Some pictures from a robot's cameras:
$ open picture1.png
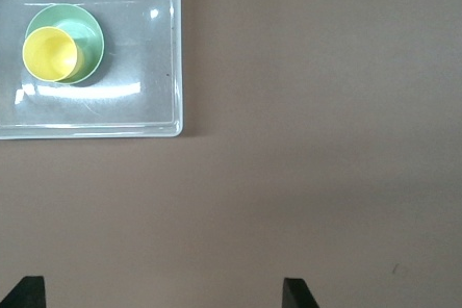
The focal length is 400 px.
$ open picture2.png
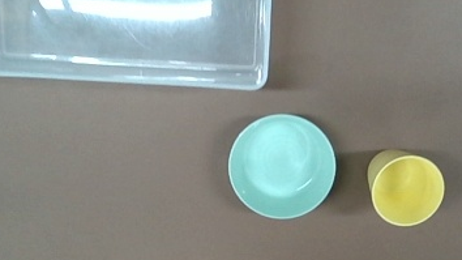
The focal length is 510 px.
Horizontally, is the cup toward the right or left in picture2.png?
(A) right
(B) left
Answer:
(A) right
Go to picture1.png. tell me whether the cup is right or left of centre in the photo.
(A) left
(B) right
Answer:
(A) left
